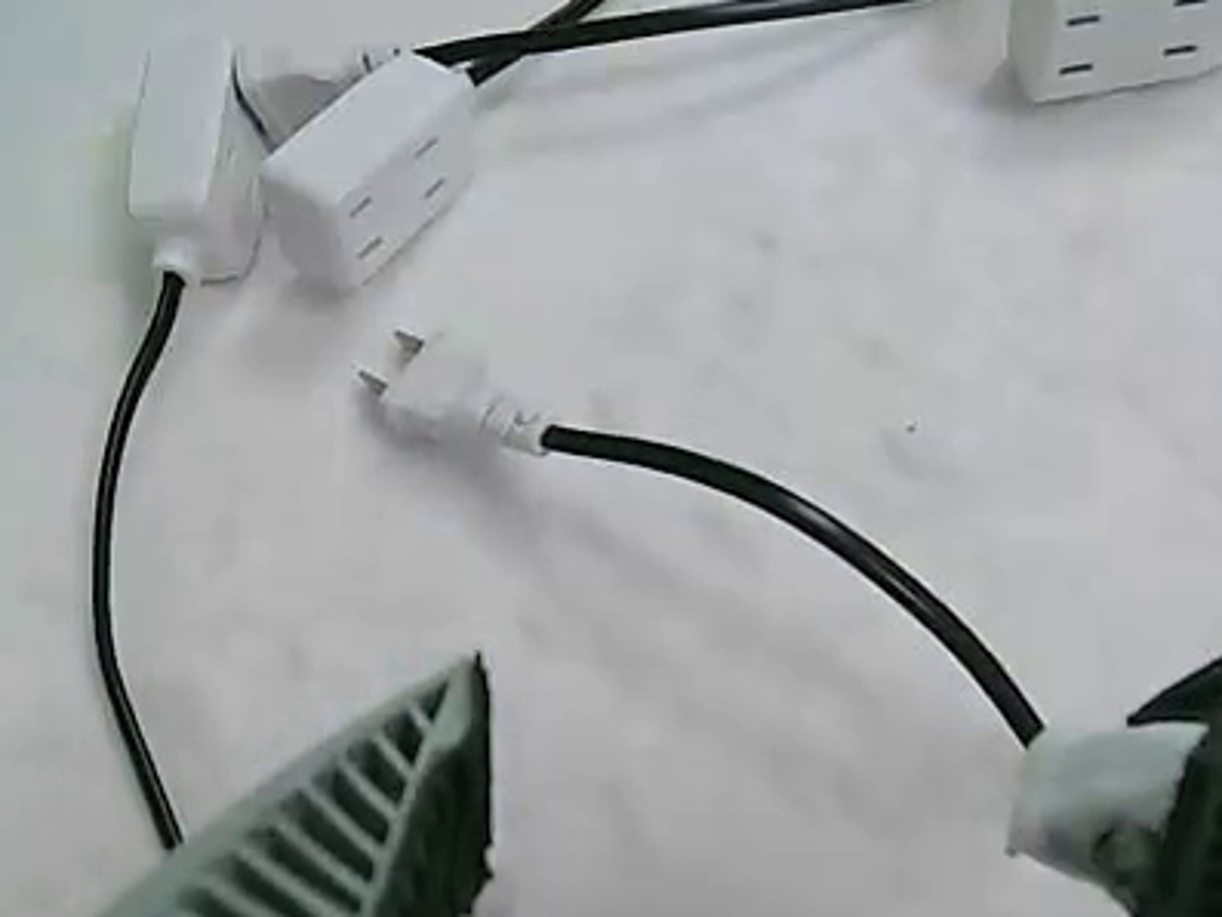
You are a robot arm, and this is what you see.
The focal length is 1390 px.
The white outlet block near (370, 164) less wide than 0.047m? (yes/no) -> Yes.
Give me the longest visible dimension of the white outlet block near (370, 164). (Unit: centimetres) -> 5.4cm.
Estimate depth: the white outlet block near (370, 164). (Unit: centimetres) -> 29.3cm.
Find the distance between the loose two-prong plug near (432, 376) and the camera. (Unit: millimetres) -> 285mm.
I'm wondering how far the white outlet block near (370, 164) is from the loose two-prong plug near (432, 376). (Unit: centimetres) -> 4.8cm.
